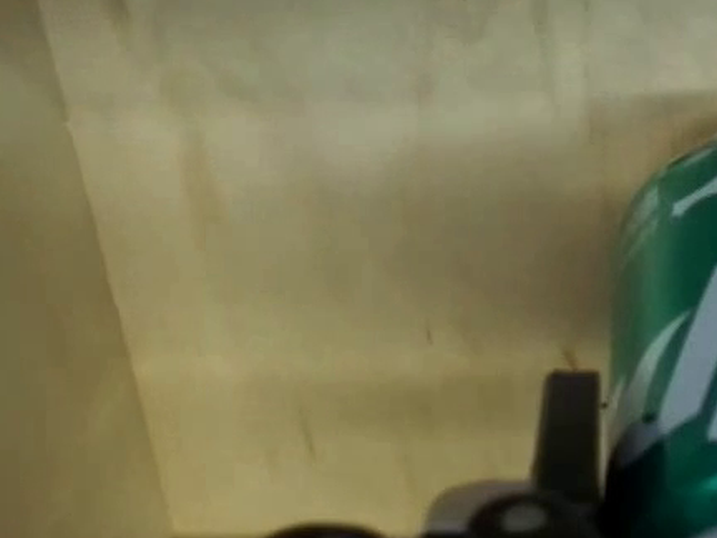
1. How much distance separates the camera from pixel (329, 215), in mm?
266 mm.
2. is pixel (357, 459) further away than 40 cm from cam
No.
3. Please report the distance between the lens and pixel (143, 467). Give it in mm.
297 mm.
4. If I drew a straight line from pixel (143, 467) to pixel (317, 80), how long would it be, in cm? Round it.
10 cm.
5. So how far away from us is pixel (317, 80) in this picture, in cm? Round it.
25 cm.
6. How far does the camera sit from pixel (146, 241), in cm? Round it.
28 cm.
